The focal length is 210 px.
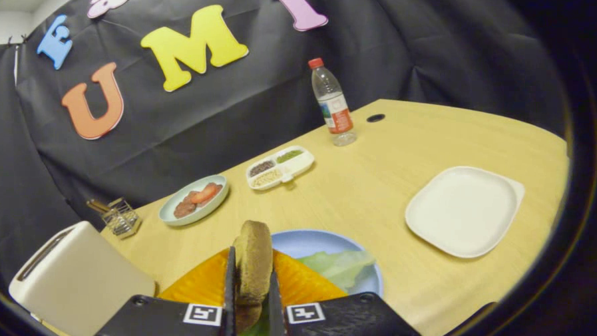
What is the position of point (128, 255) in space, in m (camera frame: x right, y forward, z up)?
(-0.368, 0.334, -0.246)

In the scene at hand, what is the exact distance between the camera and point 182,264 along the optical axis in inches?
11.06

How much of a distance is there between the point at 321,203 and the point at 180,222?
299 millimetres

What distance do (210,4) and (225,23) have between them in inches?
5.50

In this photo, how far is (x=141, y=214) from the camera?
0.551 metres

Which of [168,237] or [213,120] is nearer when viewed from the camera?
[168,237]

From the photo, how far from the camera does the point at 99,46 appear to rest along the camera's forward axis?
1.432ft

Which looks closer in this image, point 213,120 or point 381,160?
point 381,160

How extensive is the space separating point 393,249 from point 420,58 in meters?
1.005

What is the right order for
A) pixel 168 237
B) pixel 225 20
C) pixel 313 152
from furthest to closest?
pixel 225 20 > pixel 313 152 > pixel 168 237

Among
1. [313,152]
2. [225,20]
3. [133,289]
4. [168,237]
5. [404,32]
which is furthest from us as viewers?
[404,32]

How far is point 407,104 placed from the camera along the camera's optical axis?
1.949 feet

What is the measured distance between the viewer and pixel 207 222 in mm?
395

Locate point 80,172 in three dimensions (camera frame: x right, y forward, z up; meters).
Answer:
(-0.897, 0.545, -0.049)

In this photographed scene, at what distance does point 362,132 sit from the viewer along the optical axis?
0.541m

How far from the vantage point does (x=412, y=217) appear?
0.217 m

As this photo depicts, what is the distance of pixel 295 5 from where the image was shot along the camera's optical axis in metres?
0.647

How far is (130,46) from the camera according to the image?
0.506m

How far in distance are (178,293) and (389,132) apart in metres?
0.520

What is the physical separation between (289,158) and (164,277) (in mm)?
411

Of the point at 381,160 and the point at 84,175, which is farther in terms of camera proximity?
the point at 84,175

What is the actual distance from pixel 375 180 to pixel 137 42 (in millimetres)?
956

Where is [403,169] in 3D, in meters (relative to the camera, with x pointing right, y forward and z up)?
(0.181, 0.333, -0.006)
